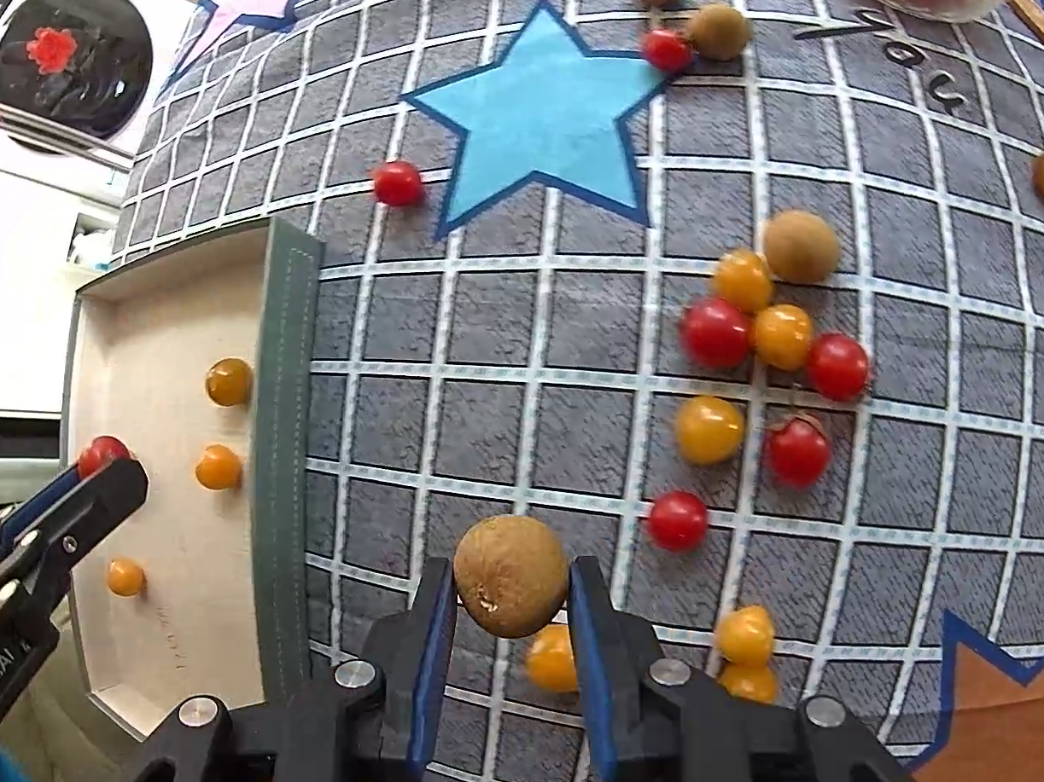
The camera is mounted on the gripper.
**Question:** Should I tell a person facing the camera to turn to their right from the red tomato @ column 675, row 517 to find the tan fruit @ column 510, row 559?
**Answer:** yes

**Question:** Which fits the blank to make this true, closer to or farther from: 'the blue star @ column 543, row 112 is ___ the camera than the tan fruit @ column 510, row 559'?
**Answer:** farther from

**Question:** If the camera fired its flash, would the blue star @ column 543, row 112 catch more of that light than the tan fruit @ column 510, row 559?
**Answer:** no

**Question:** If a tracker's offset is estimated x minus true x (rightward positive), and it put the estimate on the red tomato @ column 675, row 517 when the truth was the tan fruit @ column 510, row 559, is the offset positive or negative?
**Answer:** positive

